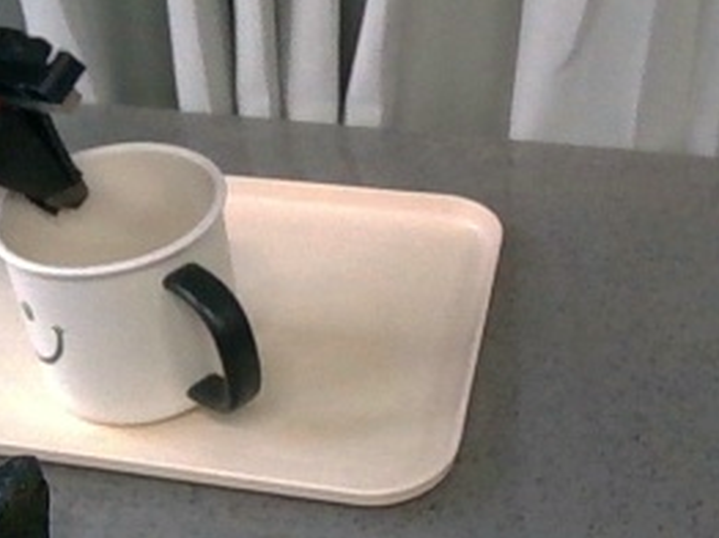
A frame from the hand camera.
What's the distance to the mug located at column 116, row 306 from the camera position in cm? 41.9 cm
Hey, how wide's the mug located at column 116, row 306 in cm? 8.6 cm
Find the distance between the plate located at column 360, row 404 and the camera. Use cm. 47.2 cm
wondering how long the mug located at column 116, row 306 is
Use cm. 12.2 cm
